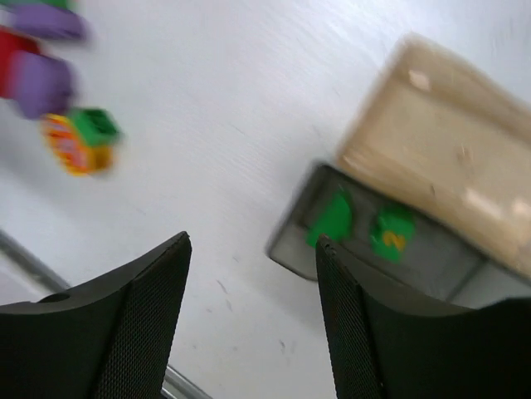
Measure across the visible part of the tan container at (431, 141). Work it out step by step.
Actual size ≈ 9.9 cm
Edge pixels: (433, 217), (505, 91)
Size in the image = √((505 − 433)² + (217 − 91)²) = 145 px
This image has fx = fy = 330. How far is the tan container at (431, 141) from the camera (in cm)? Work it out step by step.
Depth = focal length × actual size ÷ size in the image = 330 × 9.9 ÷ 145 = 22.5 cm
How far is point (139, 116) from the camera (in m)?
0.300
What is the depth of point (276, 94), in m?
0.259
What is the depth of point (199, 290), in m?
0.340
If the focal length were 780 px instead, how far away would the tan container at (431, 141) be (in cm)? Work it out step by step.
Depth = focal length × actual size ÷ size in the image = 780 × 9.9 ÷ 145 = 53.3 cm
